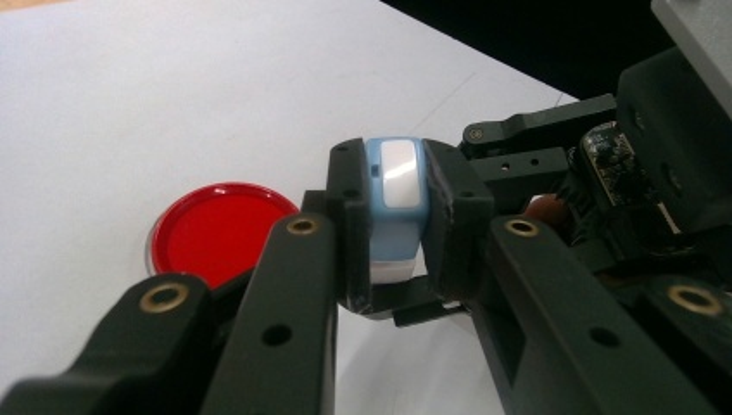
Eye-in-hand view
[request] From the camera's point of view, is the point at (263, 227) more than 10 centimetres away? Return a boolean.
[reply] true
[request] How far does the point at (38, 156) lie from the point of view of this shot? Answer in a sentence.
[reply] The point at (38, 156) has a depth from the camera of 20.8 centimetres.
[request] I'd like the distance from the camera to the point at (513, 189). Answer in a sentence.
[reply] In this image, the depth of the point at (513, 189) is roughly 13.7 centimetres.
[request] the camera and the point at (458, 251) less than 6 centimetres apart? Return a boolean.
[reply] false
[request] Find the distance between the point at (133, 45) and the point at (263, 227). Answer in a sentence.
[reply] The direct distance between the point at (133, 45) and the point at (263, 227) works out to 22.4 centimetres.
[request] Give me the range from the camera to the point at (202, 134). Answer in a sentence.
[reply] The camera is separated from the point at (202, 134) by 25.2 centimetres.
